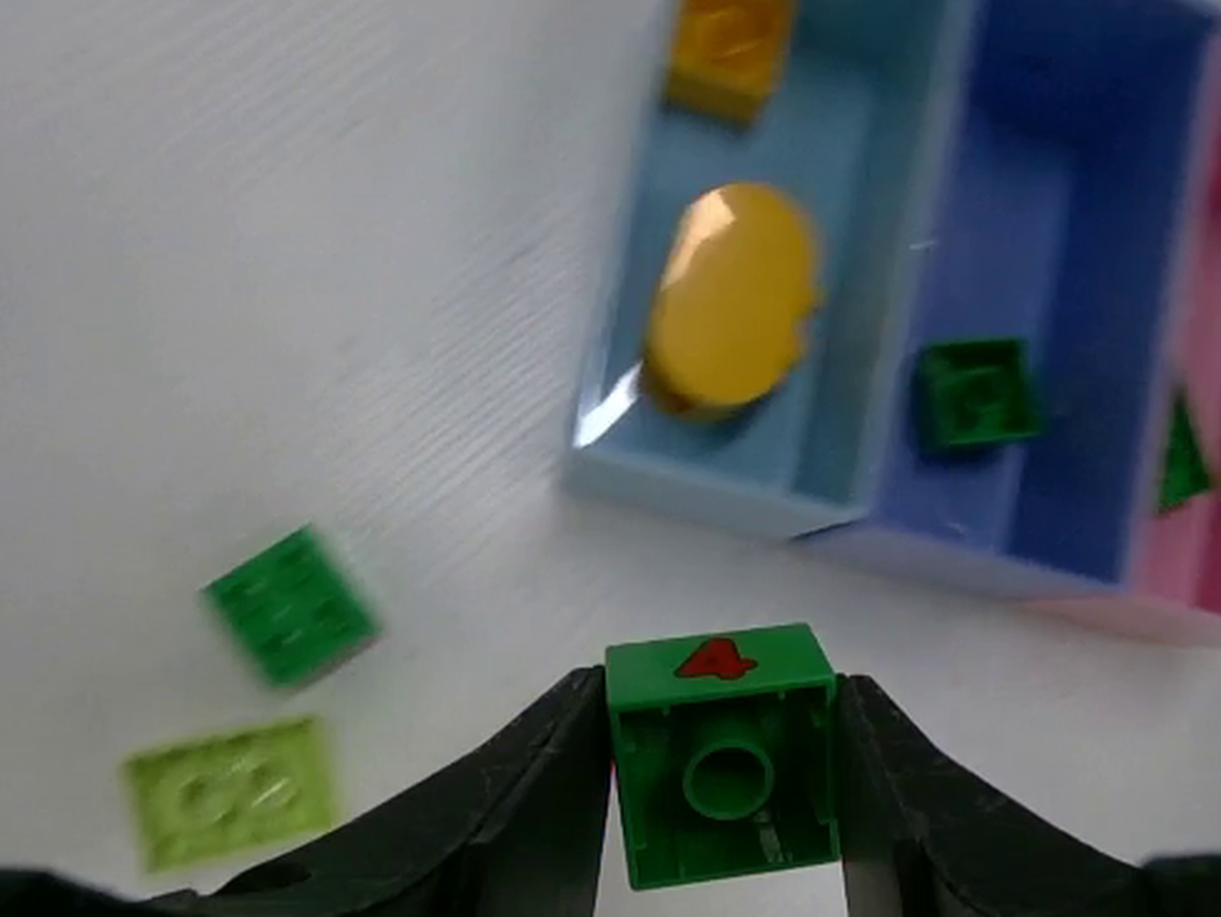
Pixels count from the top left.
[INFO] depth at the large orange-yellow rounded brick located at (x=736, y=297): 266 millimeters
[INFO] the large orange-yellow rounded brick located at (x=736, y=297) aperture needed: 41 millimeters
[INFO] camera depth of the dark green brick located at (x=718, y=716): 138 millimeters
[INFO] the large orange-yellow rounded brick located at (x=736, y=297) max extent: 66 millimeters
